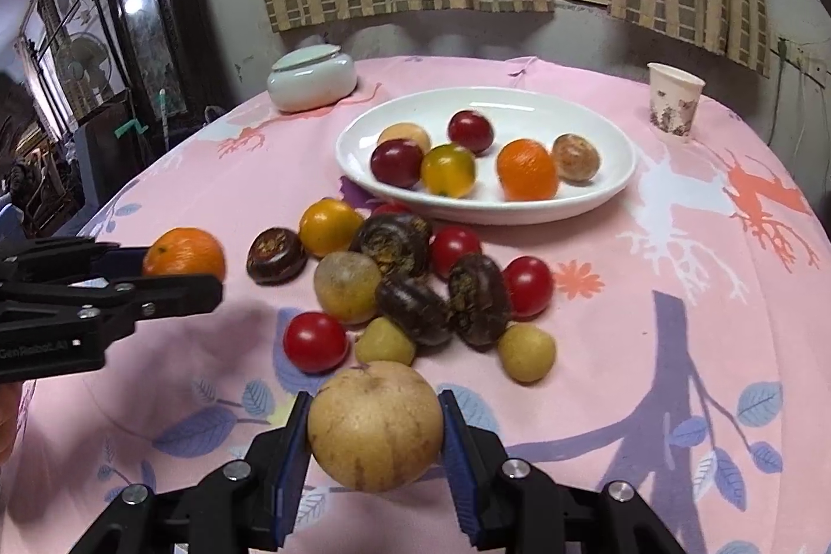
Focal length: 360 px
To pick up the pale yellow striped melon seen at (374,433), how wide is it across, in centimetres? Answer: 3.9 cm
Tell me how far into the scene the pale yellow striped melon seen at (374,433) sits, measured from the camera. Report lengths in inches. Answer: 3.6 in
